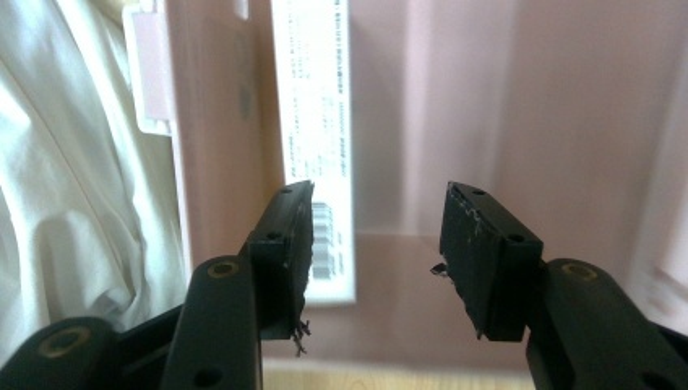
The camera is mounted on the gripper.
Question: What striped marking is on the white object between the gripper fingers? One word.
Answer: Barcode

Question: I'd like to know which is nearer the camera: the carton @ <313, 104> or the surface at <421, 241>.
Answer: carton @ <313, 104>

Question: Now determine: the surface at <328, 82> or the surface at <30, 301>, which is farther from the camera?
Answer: surface at <30, 301>

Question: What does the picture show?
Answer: A black two-fingered gripper is over a pink bin holding a white printed object, with pale cloth beside the bin.

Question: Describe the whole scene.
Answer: Two black gripper fingers reach over a pink plastic bin. A long white object with printed text and a barcode is inside the bin, near its left side. Pale, wrinkled fabric lies to the left of the bin.

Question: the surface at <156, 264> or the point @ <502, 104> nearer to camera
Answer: point @ <502, 104>

